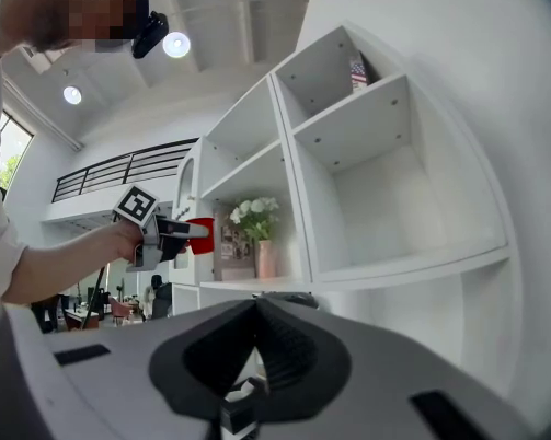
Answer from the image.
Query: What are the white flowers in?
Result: The white flowers are in a pink vase on a shelf.
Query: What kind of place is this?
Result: It is a bright indoor room with a high ceiling, white shelving and an upper level with a black railing.
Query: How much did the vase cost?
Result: I can't tell the vase's price from the photo.
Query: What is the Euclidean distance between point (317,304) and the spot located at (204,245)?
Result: 1225 millimetres.
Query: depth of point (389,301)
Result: 630 millimetres.
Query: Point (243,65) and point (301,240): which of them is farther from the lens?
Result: Point (243,65).
